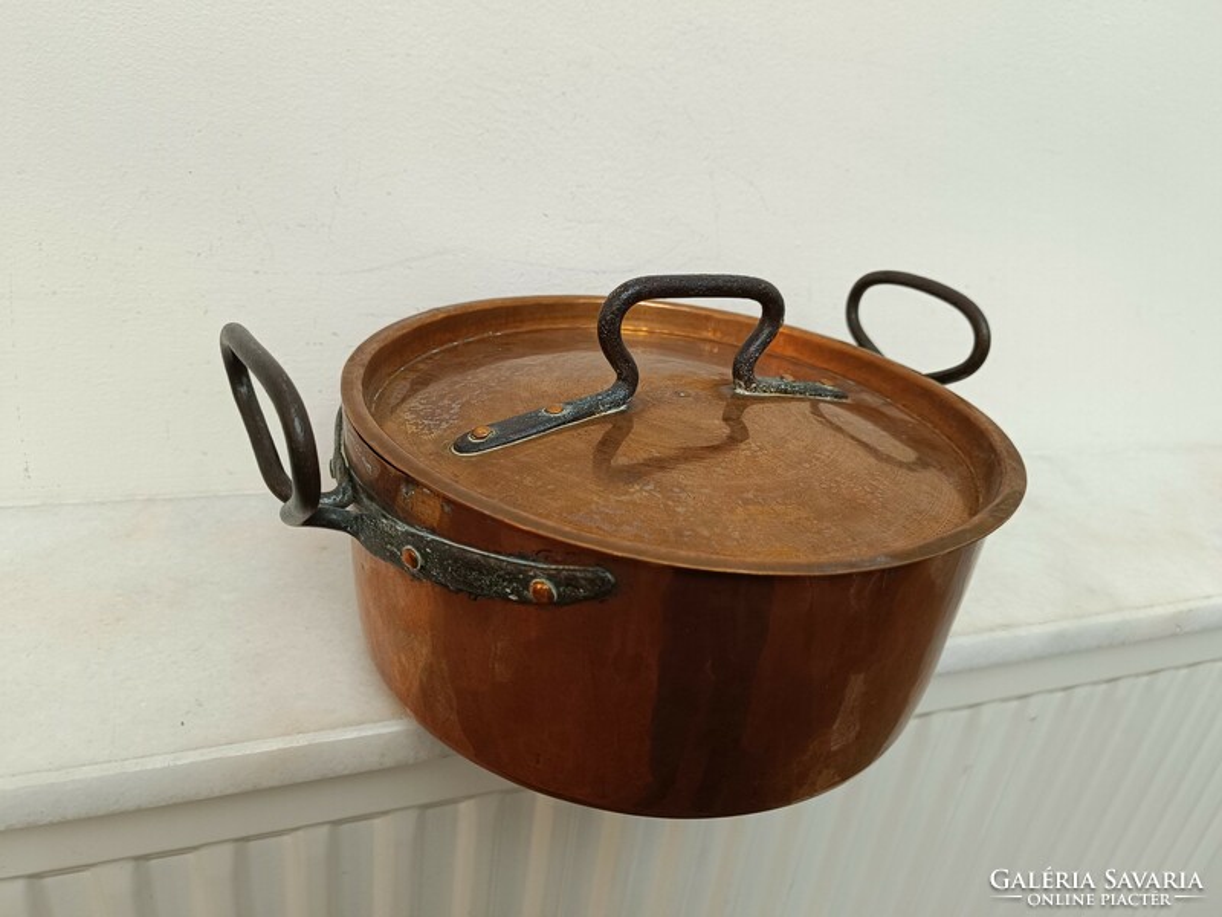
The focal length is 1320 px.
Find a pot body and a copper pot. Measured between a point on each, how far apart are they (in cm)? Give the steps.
Pot body: pixel (656, 667), depth ≈ 41.8 cm
Copper pot: pixel (649, 535), depth ≈ 43.1 cm
Gap across the image ≈ 4.1 cm
Depth gap = 43.1 - 41.8 = 1.3 cm
Distance = sqrt(gap across the image^2 + depth gap^2) = sqrt(4.1^2 + 1.3^2) = 4.3 cm
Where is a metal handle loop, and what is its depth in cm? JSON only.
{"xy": [630, 366], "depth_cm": 50.1}
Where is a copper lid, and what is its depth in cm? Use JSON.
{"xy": [683, 436], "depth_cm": 49.5}
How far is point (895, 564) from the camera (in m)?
0.415
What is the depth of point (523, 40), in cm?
60.8
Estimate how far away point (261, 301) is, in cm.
61.9
